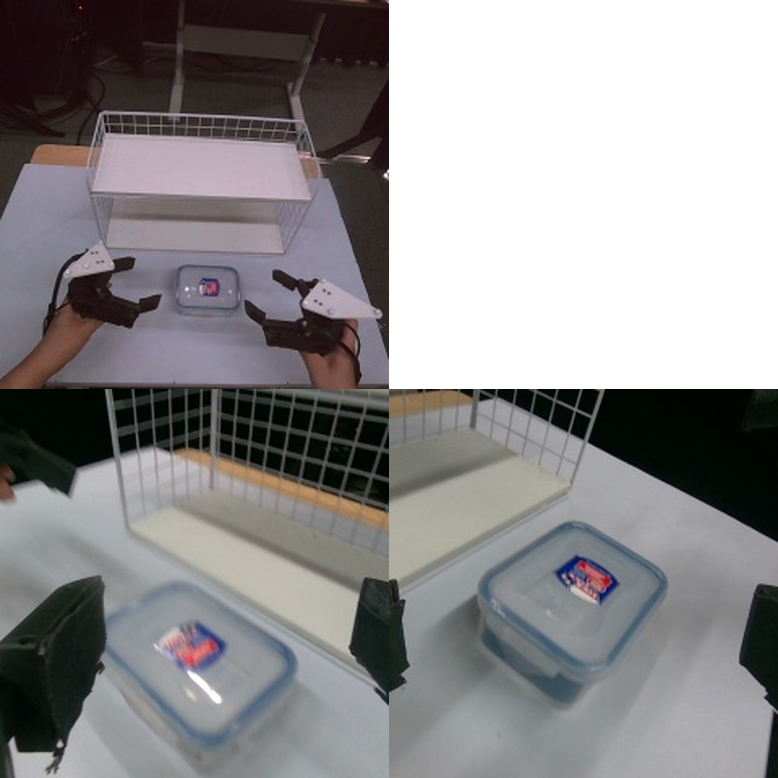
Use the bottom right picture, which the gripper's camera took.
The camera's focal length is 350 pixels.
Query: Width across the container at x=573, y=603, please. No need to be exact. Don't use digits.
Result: nine centimetres
